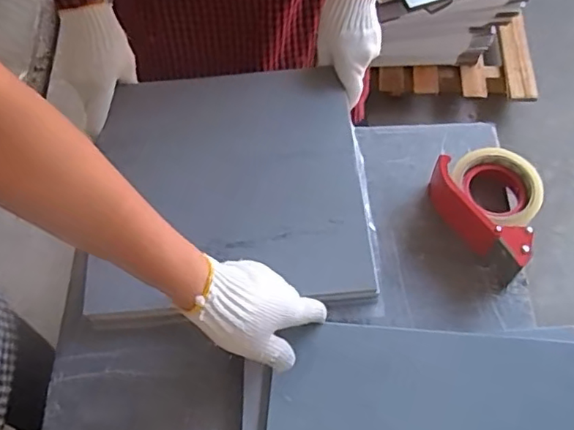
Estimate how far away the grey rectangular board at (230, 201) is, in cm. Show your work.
Edges: (87, 258), (374, 258)
Physical size ≈ 33.5 cm
Size in pixels = 374 - 87 = 287 px
Focal length ≈ 560 px
Distance = focal length · physical size / size in pixels = 560 · 33.5 / 287 = 65.4 cm
